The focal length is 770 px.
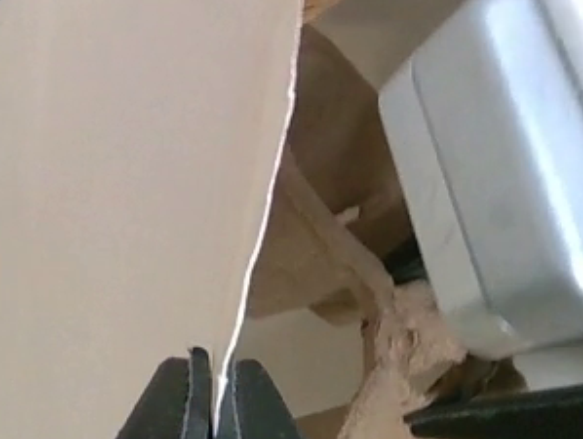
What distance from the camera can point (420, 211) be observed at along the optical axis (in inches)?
4.44

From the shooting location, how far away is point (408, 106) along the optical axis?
0.113 meters

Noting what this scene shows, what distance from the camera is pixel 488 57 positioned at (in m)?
0.096

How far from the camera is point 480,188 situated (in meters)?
0.099

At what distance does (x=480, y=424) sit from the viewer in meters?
0.178

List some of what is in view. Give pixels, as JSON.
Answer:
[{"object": "cream paper bag", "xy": [108, 207]}]

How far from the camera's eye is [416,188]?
11.3cm

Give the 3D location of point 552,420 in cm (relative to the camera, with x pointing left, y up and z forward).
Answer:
(-5.1, -3.9, 16.1)

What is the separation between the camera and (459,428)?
185 millimetres

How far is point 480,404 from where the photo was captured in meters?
0.178
